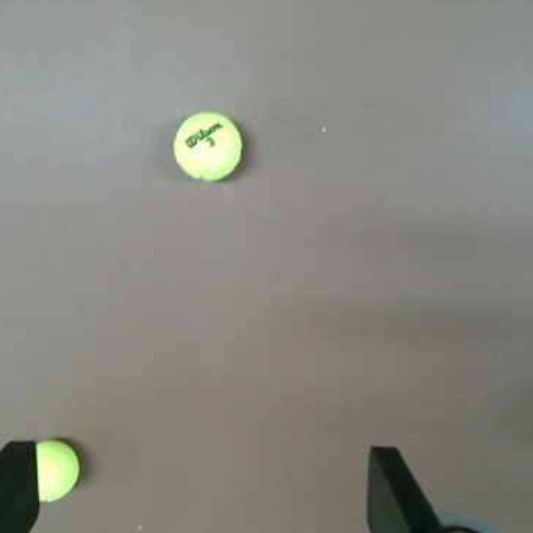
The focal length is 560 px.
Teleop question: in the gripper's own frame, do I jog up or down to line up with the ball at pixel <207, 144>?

Up

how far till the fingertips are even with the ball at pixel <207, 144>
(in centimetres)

Approx. 39.9 centimetres

